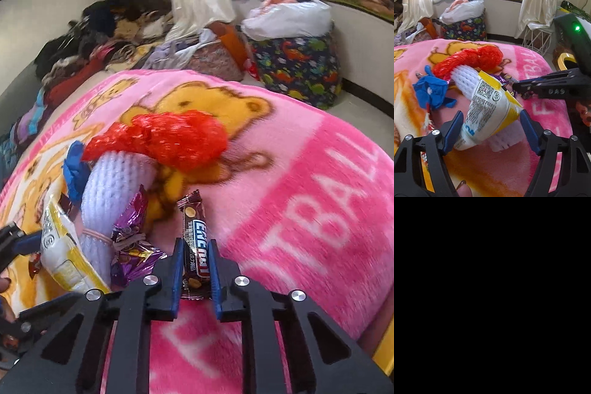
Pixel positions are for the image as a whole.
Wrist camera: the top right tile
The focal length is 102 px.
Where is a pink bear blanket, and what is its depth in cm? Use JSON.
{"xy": [540, 115], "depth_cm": 15.9}
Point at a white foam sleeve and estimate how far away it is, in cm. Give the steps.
Location: (466, 77)
Opposite edges: (458, 88), (478, 72)
Size in pixels = √((478 − 458)² + (88 − 72)²) = 26 px
Actual size ≈ 4.0 cm
Depth = focal length × actual size / size in pixels = 102 × 4.0 / 26 = 15.7 cm
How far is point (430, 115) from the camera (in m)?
0.118
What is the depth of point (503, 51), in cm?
27.5
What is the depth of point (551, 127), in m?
0.144
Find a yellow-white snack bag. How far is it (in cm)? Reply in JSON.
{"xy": [487, 111], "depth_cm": 9.3}
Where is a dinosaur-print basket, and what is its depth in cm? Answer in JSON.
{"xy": [464, 27], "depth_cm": 86.3}
